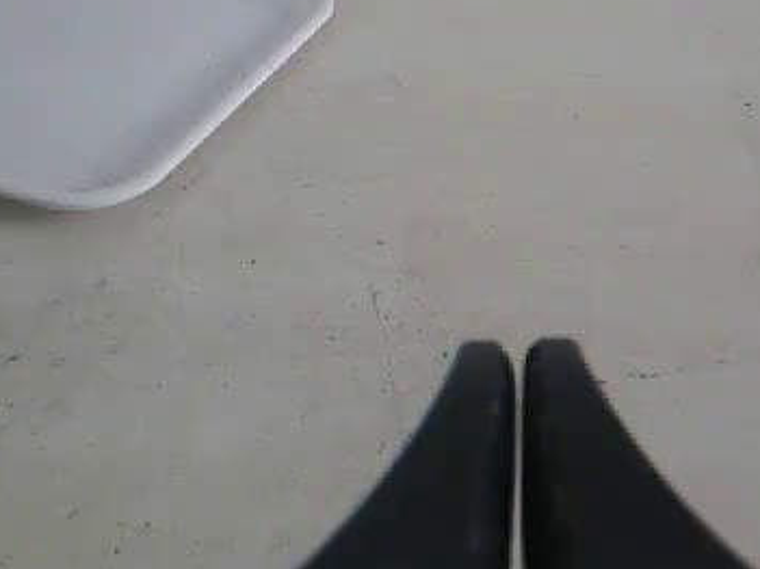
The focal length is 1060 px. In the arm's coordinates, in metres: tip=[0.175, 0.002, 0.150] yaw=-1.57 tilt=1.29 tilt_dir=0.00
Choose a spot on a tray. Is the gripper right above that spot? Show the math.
Tray: at (79, 57)
Spot straight below the gripper: below the picture
Gap right in the picture ≈ -0.198 m
Gap up in the picture ≈ 0.337 m
Picture right, in the arm's axes = (cos(yaw), sin(yaw)) = (cos(-1.57), sin(-1.57)) = (0.001, -1.000)
Picture up, in the arm's axes = (-sin(yaw), cos(yaw)) = (1.000, 0.001)
Move = gap right × picture right + gap up × picture up = -0.198 × (0.001, -1.000) + 0.337 × (1.000, 0.001) = (0.337, 0.198) m
Goal = tip + move = (0.175, 0.002) + (0.337, 0.198) = (0.512, 0.200) m
Length of the move = √(0.337² + 0.198²) = 0.391 m
Lined up (within 0.02 m)? 0.391 ≥ 0.02, so no
